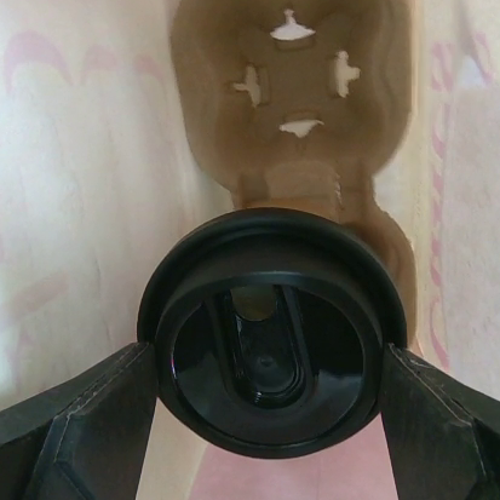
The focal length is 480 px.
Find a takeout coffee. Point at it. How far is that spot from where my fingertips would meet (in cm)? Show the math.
Where the fingertips would meet: at (259, 338), depth ~ 14.9 cm
Takeout coffee: at (271, 260), depth ~ 13.2 cm
Forward = object depth - fingertip depth = 13.2 - 14.9 = -1.7 cm
Right of the fingertips ~ 0.4 cm
Down from the fingertips ~ -2.3 cm
Distance = sqrt(forward**2 + right**2 + down**2) = sqrt((-1.7)**2 + 0.4**2 + (-2.3)**2) = 2.9 cm
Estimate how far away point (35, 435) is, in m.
0.077
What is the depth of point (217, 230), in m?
0.144
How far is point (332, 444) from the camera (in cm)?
14.6
